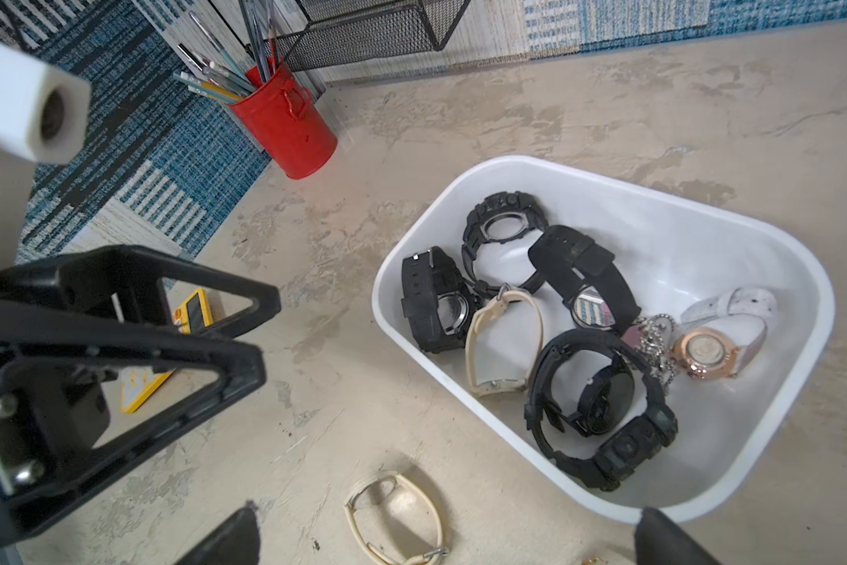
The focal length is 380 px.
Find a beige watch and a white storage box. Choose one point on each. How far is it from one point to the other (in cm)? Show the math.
Beige watch: pixel (486, 315), depth ≈ 28.6 cm
White storage box: pixel (691, 252), depth ≈ 24.0 cm
Offset across the image ≈ 12.9 cm
Depth offset = 28.6 - 24.0 = 4.6 cm
Total distance = √(offset across the image² + depth offset²) = √(12.9² + 4.6²) = 13.7 cm
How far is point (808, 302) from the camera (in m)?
0.180
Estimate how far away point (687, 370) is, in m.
0.235
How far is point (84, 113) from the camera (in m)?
0.154
